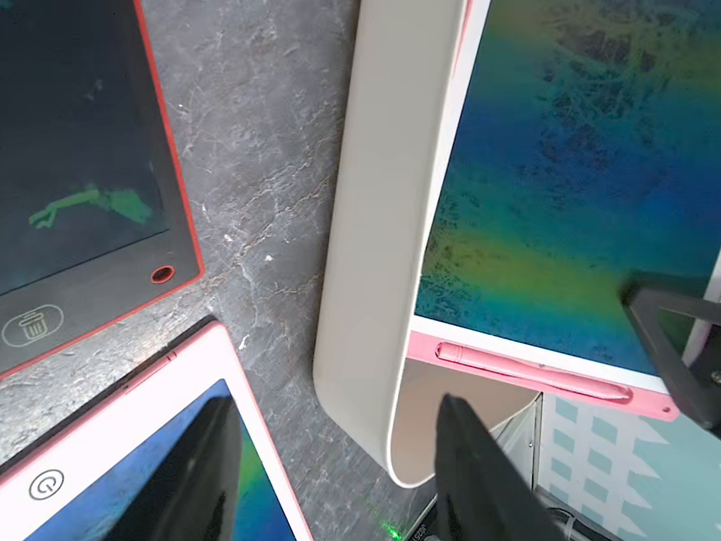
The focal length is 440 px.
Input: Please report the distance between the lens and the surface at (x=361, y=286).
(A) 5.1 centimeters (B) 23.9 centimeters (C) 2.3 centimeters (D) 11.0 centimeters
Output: B
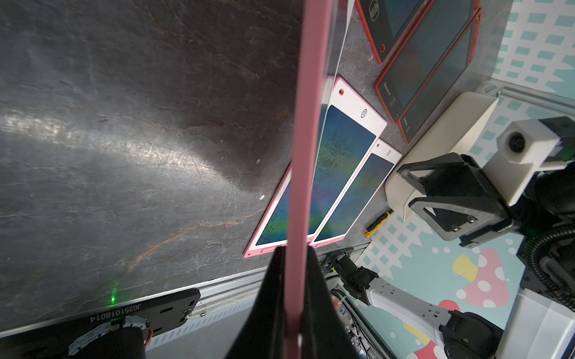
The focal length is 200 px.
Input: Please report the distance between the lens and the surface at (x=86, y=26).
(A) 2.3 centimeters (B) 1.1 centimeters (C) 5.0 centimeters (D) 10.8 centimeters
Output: D
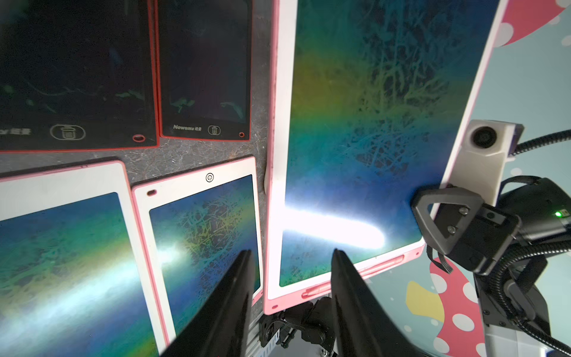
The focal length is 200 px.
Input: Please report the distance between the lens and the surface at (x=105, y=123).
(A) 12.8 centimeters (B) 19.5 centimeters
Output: B
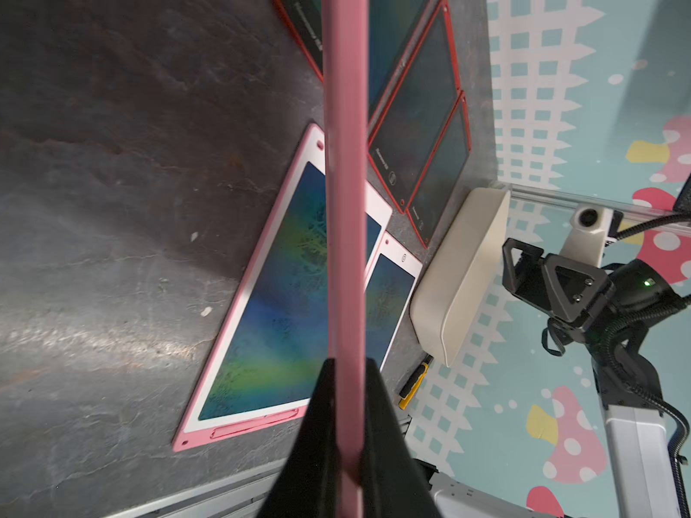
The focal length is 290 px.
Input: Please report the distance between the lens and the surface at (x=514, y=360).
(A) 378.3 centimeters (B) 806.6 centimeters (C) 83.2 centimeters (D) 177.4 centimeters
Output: C
